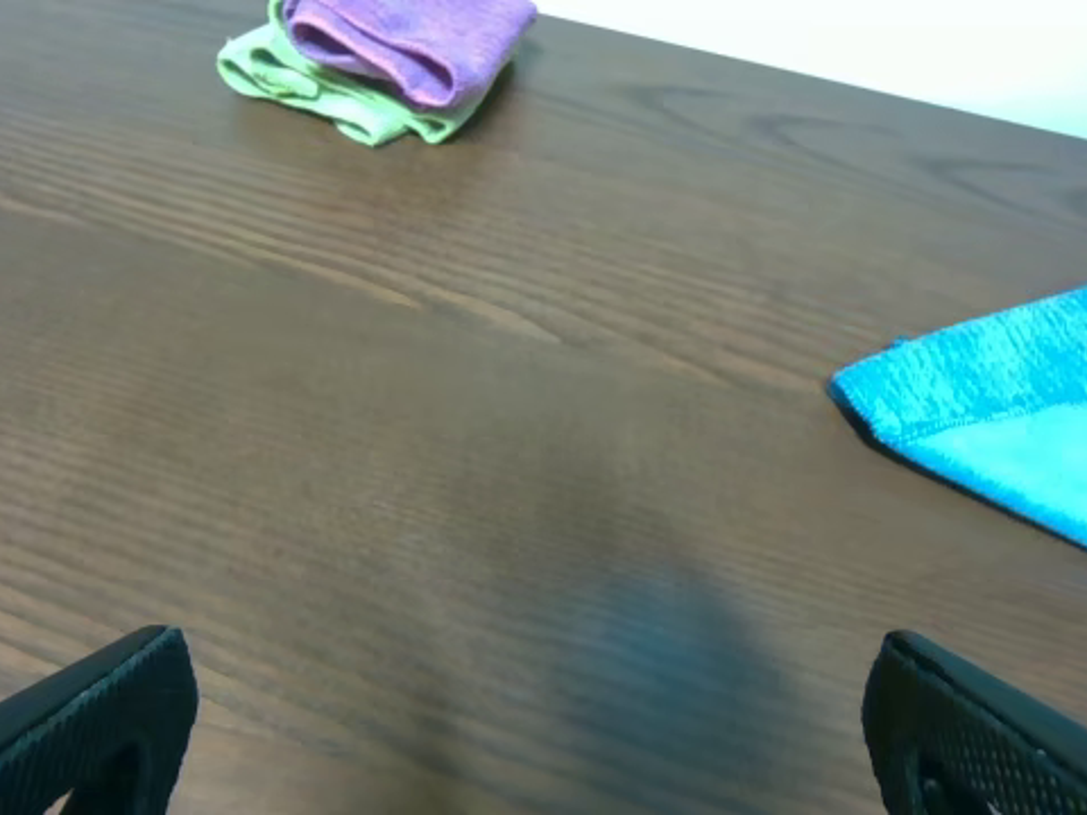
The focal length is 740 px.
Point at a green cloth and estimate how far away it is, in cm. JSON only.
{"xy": [263, 69], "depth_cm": 39.4}
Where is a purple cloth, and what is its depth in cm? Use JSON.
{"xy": [431, 46], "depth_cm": 37.1}
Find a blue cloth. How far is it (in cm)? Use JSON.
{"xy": [1065, 404], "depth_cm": 30.8}
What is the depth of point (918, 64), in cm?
53.7
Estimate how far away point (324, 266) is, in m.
0.33
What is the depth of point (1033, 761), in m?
0.07
